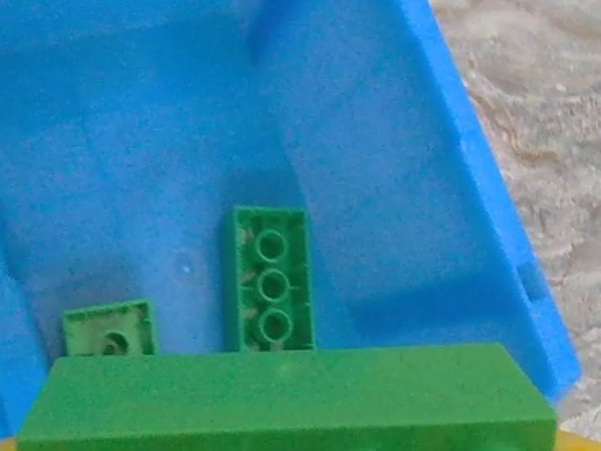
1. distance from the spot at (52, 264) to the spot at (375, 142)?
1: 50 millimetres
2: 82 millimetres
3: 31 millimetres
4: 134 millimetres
4
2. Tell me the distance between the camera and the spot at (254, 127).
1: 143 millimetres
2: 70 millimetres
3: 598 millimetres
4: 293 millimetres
4
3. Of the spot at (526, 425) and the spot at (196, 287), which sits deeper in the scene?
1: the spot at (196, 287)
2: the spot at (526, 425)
1
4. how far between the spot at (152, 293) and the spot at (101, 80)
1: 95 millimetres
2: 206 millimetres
1
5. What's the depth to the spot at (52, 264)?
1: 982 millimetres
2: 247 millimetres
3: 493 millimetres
2
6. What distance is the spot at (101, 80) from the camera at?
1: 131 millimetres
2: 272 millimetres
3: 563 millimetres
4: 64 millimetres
2
